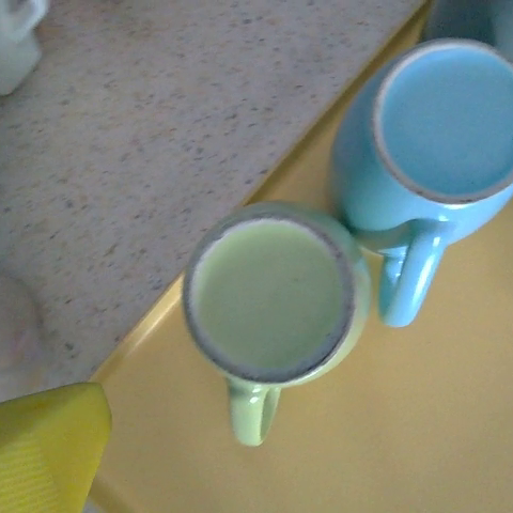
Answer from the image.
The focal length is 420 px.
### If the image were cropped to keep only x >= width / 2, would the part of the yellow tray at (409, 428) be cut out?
no

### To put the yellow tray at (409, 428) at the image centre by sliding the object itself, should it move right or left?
left

